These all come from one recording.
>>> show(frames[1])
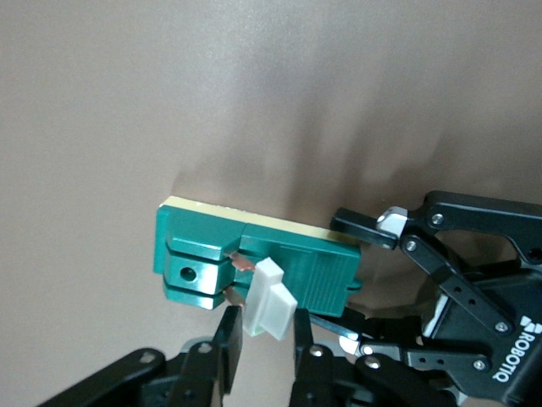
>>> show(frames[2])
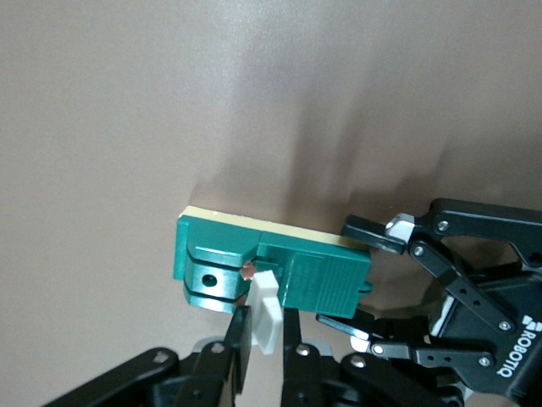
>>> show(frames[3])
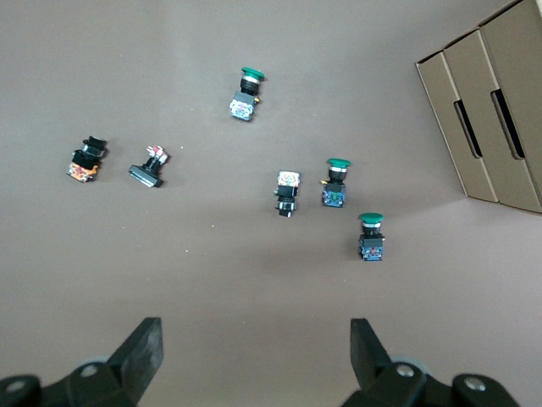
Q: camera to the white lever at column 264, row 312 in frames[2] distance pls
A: around 155 mm
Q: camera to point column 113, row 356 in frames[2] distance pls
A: around 273 mm
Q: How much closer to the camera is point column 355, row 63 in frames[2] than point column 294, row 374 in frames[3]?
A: 442 mm
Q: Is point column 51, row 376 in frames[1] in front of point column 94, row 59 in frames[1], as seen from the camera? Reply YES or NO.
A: NO
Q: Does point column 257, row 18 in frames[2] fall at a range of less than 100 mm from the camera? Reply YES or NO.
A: NO
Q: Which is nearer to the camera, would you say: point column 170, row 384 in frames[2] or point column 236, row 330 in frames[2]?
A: point column 170, row 384 in frames[2]
